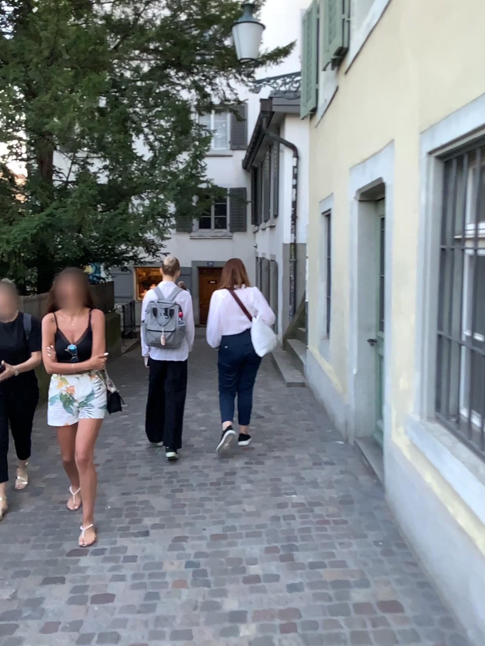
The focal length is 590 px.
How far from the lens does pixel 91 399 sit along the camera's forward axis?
3568 mm

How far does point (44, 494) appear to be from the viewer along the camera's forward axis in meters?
4.26

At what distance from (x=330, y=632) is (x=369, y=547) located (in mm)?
814

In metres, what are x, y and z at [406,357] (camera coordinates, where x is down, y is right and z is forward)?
(0.18, 0.87, 3.18)

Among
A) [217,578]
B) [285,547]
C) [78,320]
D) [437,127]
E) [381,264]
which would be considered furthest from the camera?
[381,264]

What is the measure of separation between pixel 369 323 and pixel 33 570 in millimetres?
3086

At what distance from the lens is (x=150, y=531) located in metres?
3.57

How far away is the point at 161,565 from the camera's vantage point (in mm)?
3154

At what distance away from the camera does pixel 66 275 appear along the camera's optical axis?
143 inches

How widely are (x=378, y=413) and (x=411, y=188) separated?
2.41m

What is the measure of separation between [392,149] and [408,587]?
2371 millimetres

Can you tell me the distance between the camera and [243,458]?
491 cm

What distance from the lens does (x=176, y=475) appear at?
4.55 m

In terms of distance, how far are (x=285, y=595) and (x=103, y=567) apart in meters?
1.00

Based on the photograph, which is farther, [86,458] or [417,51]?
[86,458]

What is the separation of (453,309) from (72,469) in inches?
93.1

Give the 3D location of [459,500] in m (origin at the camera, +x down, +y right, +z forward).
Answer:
(0.74, 0.91, 2.52)

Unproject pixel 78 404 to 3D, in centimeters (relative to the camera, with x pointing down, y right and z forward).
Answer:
(49, -98, 356)

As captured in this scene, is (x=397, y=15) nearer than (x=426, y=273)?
No

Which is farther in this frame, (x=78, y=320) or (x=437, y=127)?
(x=78, y=320)

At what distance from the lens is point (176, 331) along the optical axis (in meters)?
4.93

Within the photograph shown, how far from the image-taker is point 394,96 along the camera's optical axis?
136 inches

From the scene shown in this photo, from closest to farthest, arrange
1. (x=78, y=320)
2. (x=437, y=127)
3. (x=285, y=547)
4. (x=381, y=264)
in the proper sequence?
(x=437, y=127) < (x=285, y=547) < (x=78, y=320) < (x=381, y=264)
